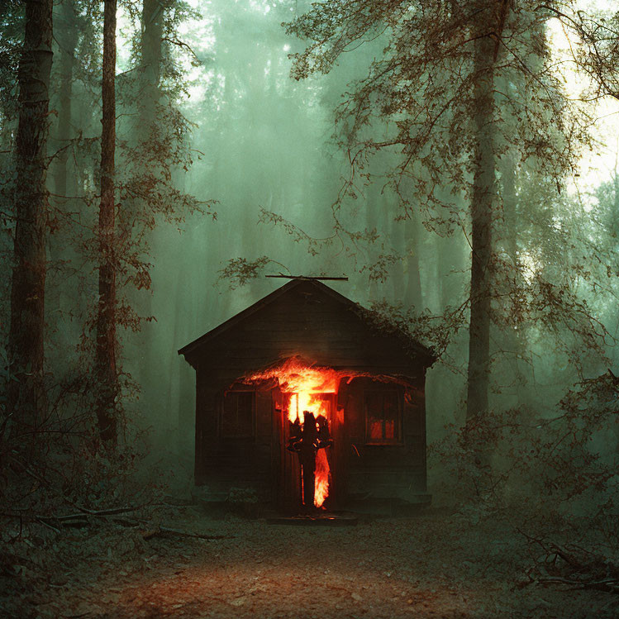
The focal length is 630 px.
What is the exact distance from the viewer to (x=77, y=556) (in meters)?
7.81

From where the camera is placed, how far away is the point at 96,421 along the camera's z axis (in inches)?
503

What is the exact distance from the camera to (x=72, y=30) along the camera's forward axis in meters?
22.9

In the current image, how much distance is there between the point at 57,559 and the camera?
294 inches

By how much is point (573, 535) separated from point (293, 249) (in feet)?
114

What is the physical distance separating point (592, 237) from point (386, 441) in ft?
62.7

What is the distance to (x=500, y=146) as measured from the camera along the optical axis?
46.7ft

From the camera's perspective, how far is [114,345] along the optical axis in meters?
13.5

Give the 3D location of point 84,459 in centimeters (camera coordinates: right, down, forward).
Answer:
(-378, 251, 1051)

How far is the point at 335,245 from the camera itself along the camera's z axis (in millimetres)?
34848

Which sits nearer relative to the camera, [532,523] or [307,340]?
[532,523]

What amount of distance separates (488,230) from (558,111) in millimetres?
3660

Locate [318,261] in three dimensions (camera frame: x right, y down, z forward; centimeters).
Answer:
(53, -278, 3635)

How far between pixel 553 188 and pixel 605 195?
5.00 meters

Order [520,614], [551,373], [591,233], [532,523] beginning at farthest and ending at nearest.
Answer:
[551,373] > [591,233] > [532,523] > [520,614]

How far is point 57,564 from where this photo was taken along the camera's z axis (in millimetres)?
7320

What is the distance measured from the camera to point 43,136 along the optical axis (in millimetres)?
11117

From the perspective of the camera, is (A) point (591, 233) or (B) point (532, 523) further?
(A) point (591, 233)

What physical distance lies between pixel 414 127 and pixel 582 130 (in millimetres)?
14337

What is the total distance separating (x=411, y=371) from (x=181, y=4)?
1454 centimetres

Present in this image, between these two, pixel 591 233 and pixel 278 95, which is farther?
pixel 278 95

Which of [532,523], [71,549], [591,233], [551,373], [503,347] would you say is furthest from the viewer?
[551,373]

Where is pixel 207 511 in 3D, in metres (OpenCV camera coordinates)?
(-2.45, 4.83, 14.97)
